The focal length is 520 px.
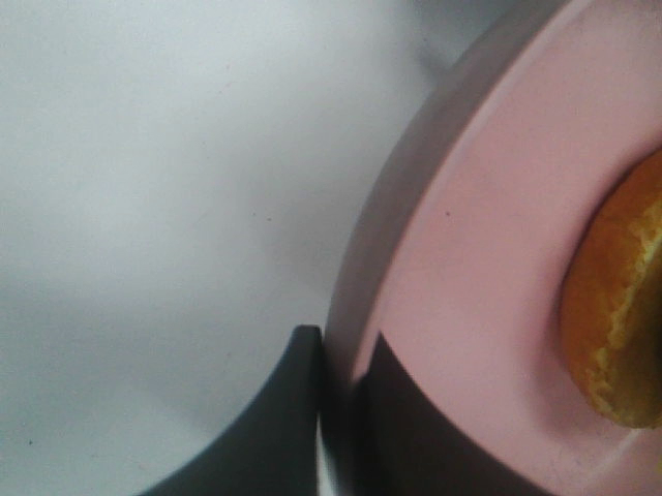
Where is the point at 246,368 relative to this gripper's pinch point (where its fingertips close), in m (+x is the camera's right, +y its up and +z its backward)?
(-0.038, -0.032, -0.114)

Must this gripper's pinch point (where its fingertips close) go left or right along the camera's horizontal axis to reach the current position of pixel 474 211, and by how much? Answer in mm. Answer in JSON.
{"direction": "right", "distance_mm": 32}

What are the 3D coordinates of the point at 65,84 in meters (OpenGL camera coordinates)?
(-0.085, 0.046, -0.167)

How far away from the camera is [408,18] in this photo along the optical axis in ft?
0.723

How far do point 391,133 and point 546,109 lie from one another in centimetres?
12.6

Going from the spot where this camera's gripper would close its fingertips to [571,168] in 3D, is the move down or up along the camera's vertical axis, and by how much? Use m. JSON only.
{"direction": "up", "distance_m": 0.046}

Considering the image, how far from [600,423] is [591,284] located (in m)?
0.053

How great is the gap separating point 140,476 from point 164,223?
11.3cm

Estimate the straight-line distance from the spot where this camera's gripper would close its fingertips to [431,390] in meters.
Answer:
0.027

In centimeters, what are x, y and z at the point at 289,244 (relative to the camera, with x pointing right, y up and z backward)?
(-1.8, -0.7, -22.5)

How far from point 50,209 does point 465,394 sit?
0.477ft

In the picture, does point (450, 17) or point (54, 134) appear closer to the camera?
point (54, 134)

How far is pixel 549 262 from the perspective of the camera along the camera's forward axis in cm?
13.6

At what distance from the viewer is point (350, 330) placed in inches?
3.55

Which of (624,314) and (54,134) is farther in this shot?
(54,134)

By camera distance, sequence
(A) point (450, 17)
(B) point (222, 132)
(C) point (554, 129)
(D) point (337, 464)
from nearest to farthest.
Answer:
(D) point (337, 464)
(C) point (554, 129)
(B) point (222, 132)
(A) point (450, 17)

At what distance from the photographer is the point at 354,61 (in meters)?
0.214

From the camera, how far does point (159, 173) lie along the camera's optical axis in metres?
0.187

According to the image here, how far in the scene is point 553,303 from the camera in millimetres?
142

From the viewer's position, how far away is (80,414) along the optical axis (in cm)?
19.9

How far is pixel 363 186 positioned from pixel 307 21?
0.075 metres

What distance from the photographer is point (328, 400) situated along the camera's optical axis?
0.322 feet

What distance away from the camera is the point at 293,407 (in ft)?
0.267

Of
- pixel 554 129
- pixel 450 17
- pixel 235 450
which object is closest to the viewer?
pixel 235 450

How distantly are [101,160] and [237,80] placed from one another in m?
0.056

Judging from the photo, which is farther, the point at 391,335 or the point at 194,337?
the point at 194,337

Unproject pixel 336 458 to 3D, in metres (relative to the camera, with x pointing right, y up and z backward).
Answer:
(0.001, -0.042, -0.094)
